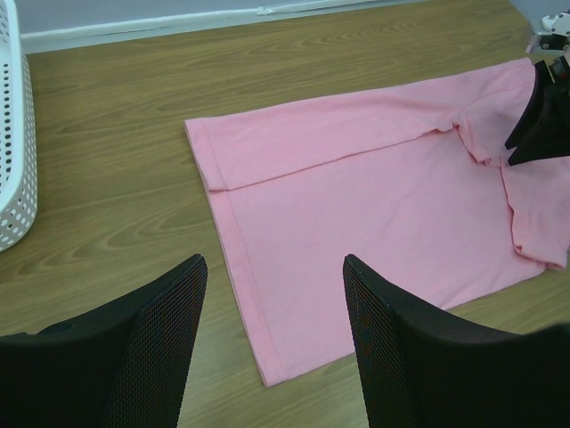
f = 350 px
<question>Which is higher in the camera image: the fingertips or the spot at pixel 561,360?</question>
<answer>the fingertips</answer>
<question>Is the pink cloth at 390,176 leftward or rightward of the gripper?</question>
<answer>right</answer>
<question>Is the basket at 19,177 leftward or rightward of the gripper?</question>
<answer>left</answer>
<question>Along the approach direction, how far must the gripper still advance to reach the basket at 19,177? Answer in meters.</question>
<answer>0.138 meters</answer>
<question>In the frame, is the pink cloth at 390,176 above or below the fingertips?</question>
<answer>above</answer>
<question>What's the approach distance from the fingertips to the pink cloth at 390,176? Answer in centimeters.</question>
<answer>26.3 centimeters</answer>
